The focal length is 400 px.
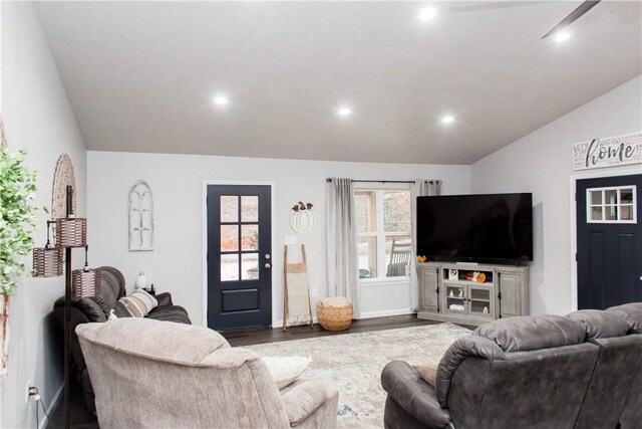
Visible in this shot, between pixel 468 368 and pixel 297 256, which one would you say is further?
pixel 297 256

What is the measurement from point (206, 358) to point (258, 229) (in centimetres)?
405

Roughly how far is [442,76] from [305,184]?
8.42 feet

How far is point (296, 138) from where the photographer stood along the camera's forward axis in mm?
5145

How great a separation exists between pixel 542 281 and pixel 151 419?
17.3 ft

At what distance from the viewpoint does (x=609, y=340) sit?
6.49 feet

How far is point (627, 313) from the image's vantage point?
2.16 metres

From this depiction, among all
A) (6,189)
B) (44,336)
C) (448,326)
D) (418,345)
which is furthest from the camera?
(448,326)

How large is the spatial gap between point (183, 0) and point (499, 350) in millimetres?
2916

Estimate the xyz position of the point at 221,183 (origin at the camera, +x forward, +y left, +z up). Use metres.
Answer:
(5.44, 1.37, 0.43)

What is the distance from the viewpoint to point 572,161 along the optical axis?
16.4 ft

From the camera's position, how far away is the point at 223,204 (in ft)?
17.9

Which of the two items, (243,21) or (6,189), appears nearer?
(6,189)

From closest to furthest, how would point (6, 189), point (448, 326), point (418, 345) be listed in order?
point (6, 189), point (418, 345), point (448, 326)

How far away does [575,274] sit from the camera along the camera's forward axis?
16.3 ft

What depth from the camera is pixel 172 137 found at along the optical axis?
481 cm

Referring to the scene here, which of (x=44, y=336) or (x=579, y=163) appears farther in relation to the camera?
(x=579, y=163)

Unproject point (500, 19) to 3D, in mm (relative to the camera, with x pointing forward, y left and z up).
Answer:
(3180, -1439, 1564)

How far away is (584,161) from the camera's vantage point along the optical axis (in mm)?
4848

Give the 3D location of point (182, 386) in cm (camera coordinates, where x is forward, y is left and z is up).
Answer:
(165, 58, -72)

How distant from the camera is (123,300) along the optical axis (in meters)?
3.87

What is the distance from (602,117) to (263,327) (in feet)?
16.5

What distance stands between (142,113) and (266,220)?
214 cm
